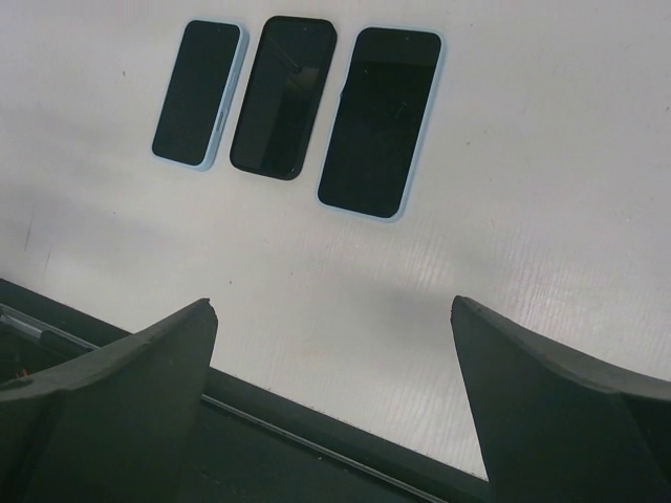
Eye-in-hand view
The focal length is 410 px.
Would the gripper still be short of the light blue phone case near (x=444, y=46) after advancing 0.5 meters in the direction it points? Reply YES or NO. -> NO
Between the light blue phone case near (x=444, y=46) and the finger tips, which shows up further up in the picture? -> the light blue phone case near (x=444, y=46)
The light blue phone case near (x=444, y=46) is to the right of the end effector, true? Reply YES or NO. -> YES
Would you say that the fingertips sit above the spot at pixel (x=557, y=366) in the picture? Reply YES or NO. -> YES
